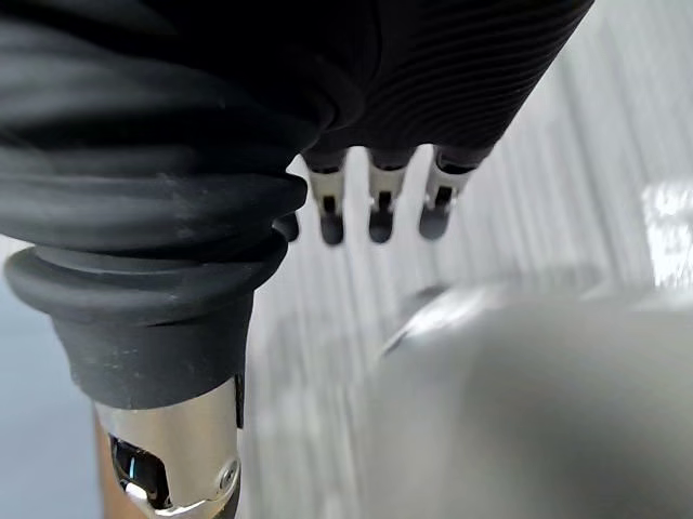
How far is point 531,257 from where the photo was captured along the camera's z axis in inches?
20.45

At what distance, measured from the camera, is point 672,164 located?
47.4cm

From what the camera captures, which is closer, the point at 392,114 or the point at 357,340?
the point at 392,114

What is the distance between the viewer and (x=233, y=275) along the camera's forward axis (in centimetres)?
6.1

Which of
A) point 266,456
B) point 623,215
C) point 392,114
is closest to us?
point 392,114

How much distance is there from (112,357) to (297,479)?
2.251 ft

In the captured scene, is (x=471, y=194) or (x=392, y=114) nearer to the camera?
(x=392, y=114)

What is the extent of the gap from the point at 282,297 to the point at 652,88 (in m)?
0.698

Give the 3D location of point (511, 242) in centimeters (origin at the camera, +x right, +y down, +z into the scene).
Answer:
(28.2, -4.9, 52.9)

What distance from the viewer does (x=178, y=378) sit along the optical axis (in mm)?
65

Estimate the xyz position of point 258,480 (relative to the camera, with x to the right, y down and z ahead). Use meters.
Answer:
(-0.160, 0.417, 0.657)

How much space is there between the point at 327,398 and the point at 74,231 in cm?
62.0

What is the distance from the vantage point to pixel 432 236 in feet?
0.565

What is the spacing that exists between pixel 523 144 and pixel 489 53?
0.573 meters

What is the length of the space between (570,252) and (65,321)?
1.986 feet

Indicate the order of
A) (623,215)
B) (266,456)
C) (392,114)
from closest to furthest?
(392,114) → (623,215) → (266,456)

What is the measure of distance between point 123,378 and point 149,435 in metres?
0.015

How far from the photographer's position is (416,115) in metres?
0.077

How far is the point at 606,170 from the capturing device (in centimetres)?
49.7

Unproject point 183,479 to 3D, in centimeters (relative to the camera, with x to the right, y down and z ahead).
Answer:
(-3.6, 4.8, 7.6)

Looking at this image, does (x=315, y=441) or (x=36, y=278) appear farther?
(x=315, y=441)

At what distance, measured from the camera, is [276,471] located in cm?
64.5

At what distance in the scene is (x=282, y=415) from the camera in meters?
0.647
